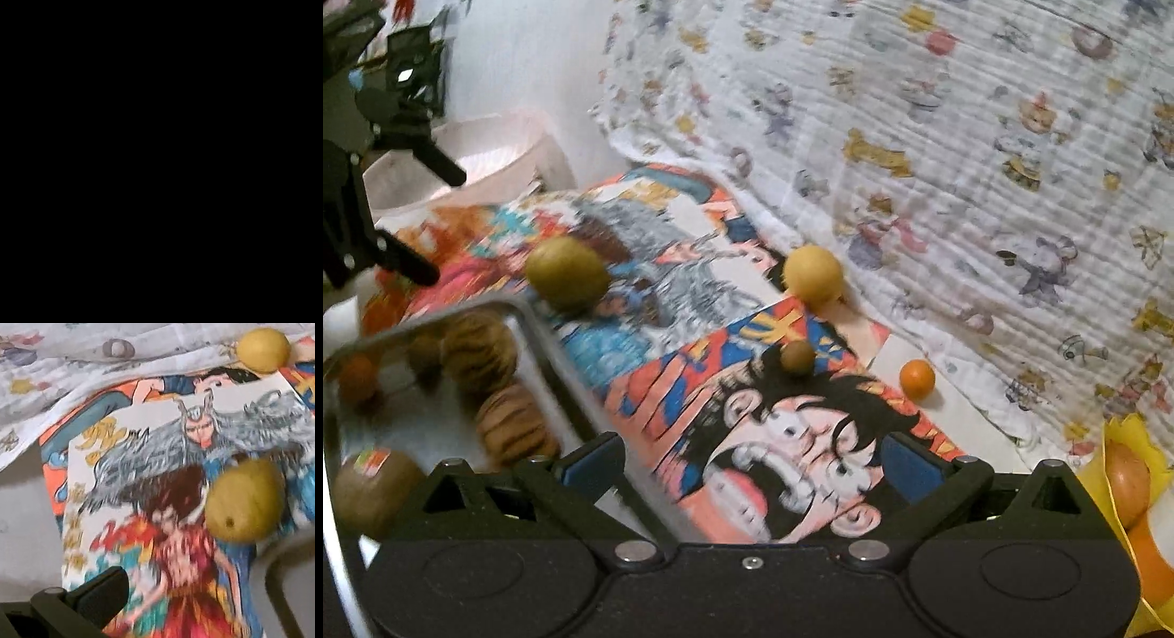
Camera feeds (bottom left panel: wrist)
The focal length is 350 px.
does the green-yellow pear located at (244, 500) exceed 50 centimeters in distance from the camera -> No
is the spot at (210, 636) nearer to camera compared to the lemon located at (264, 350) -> Yes
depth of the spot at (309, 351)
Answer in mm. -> 402 millimeters, roughly.
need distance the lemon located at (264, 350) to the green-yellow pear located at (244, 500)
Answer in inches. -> That's roughly 8.9 inches.
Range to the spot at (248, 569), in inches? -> About 9.2 inches from the camera.
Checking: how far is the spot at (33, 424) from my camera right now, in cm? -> Depth: 43.4 centimeters.
